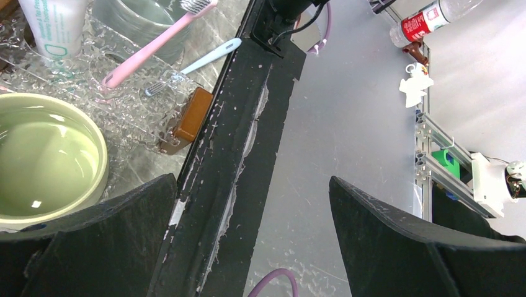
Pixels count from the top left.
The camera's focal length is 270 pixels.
how far in front of the tool tip is the pink toothbrush at <155, 43>, along the approach
Answer in mm. Roughly is fine. Answer: 123
What forward advance puts the fingertips level with the light blue toothbrush at <207, 57> in mm? Roughly is fine. Answer: 261
Compute the distance along the gripper's forward axis from the finger tips to the pale toothpaste at <56, 28>. Answer in mm. Roughly is fine. Answer: 114
Check: the light blue toothbrush at <207, 57> lies to the left of the end effector? Answer: Yes
Is the target, the pink toothbrush at <155, 43>, left or right of where the fingers are? Answer: left
